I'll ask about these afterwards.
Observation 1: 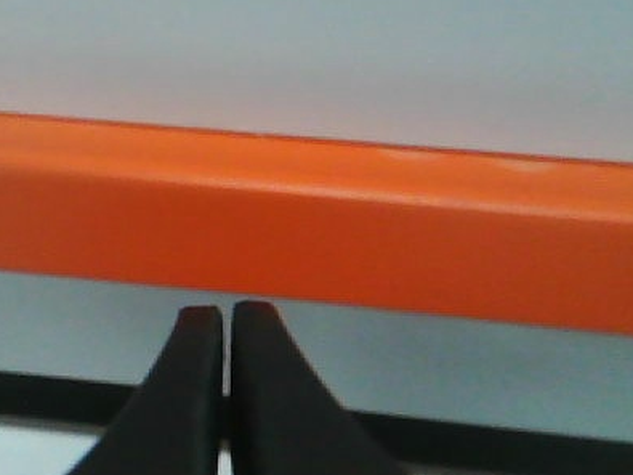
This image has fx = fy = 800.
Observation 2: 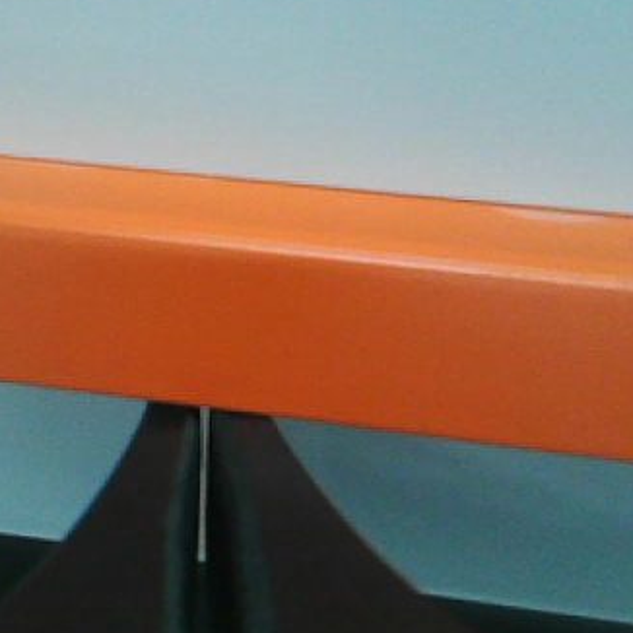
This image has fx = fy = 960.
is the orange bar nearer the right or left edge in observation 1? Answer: right
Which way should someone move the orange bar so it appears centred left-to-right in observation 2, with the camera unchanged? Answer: right
